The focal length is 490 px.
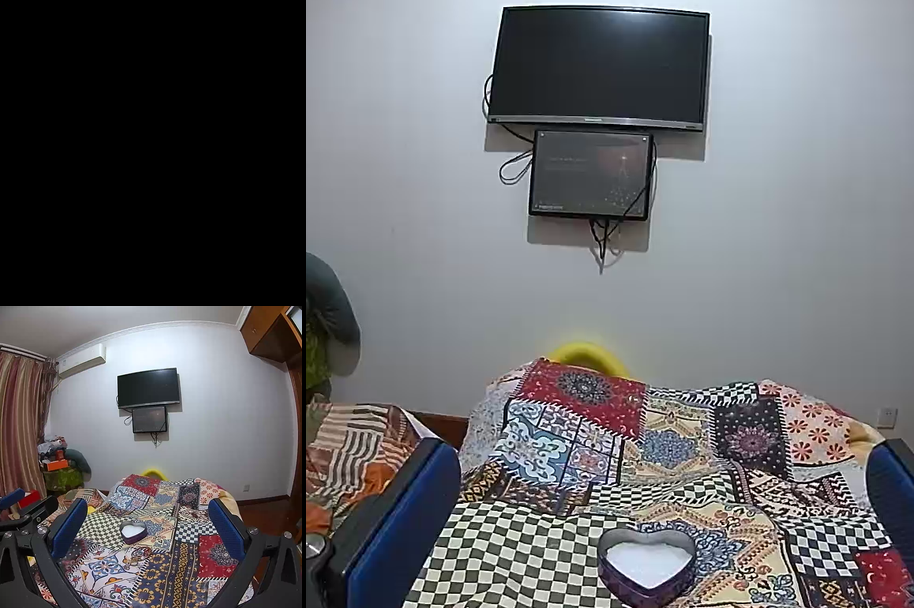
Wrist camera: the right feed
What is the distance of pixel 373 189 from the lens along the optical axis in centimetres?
166.2

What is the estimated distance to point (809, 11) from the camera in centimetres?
148.9

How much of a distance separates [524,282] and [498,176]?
1.265 ft

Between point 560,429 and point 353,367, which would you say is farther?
point 353,367

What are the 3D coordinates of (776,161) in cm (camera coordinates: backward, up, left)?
(-158.9, 50.3, -57.7)

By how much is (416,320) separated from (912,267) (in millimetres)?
1914

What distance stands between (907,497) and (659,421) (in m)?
0.884

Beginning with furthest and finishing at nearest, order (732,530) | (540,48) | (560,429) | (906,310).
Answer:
(906,310) → (540,48) → (560,429) → (732,530)

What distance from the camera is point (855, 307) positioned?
165.9 cm

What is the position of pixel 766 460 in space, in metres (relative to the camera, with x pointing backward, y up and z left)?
(-0.823, -0.287, -0.282)

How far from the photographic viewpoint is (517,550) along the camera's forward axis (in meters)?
0.463

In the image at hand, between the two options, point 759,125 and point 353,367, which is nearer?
point 759,125

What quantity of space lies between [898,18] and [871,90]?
391 millimetres

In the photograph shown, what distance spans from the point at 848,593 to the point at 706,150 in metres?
1.466

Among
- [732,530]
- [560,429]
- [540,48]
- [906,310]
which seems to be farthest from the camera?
[906,310]

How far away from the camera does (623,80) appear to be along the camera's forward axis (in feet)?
4.937

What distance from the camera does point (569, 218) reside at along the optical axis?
1.658 m

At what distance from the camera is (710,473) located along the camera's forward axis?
0.700 metres

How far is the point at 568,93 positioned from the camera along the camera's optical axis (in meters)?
1.518

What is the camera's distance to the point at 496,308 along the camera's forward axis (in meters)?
1.716

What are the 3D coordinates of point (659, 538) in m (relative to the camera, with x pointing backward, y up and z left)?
(-0.481, -0.254, -0.049)

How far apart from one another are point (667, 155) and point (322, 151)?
1.368 m
